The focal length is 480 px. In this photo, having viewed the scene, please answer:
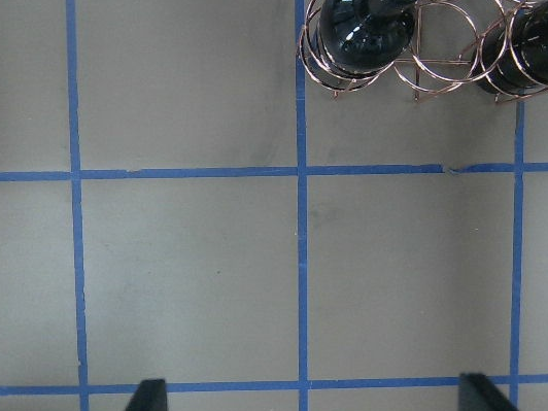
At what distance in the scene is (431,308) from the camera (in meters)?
0.529

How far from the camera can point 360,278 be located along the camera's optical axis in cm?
52.6

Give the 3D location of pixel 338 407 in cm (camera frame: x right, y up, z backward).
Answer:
(7.3, -22.8, -53.6)

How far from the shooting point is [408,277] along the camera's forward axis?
0.527 metres

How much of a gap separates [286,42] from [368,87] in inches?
3.90

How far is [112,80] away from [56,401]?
14.18 inches

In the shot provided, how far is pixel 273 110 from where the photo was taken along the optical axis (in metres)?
0.513

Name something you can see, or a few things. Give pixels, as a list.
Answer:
- basket (426, 56)

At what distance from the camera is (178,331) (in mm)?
529

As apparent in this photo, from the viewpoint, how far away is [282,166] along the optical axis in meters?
0.517

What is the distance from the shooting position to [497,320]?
531 millimetres

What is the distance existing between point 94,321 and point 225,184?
21.0cm

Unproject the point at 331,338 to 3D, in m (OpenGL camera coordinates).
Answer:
(0.064, -0.148, -0.531)

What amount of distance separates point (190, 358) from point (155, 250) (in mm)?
127

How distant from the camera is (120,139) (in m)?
0.514
